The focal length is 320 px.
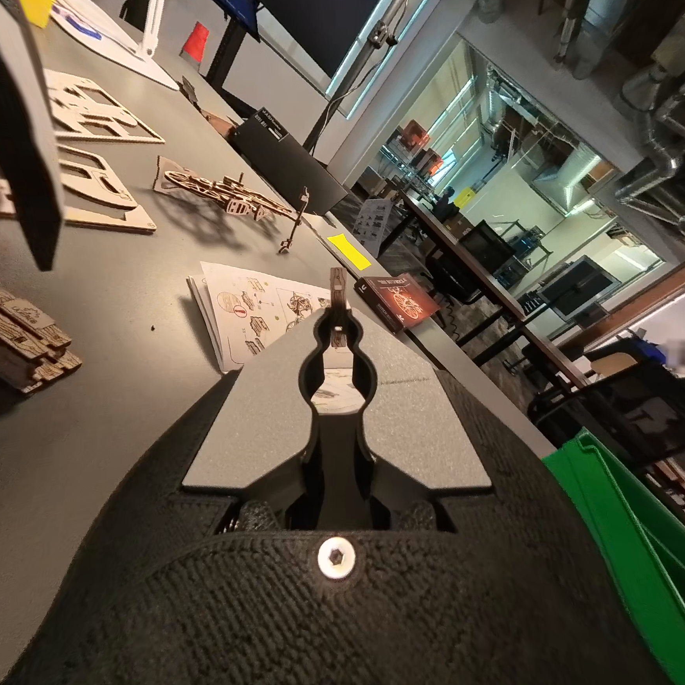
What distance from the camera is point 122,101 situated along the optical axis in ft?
1.17

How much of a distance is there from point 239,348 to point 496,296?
2.29 metres

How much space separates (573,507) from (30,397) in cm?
18.4

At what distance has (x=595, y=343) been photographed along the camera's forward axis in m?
4.45

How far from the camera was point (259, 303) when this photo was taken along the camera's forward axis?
0.799 ft

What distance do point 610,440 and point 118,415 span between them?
2.21m

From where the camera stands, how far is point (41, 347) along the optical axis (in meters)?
0.12

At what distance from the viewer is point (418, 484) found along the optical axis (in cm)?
6.5

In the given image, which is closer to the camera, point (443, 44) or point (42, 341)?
point (42, 341)

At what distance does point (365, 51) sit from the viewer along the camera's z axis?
64.5 cm

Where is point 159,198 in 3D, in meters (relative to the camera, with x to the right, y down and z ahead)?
(-0.164, -0.129, 0.279)

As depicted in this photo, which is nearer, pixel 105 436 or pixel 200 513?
pixel 200 513

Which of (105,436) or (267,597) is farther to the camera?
(105,436)

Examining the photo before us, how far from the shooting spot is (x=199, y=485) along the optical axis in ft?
0.21

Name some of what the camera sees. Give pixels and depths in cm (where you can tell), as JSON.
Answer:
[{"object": "counter", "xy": [134, 288], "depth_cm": 19.7}, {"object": "orange-and-black box", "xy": [399, 303], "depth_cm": 47.4}, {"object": "thin flat wooden strip", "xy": [337, 288], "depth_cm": 13.6}, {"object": "yellow sticky note", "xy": [348, 251]}, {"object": "green bin", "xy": [635, 565], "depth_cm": 18.5}, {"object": "slatted wooden block assembly", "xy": [17, 337], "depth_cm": 11.4}]

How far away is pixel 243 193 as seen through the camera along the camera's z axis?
367 mm

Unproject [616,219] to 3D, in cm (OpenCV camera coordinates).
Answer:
(404.7, -182.9, 468.9)

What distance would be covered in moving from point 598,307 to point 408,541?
13.870ft
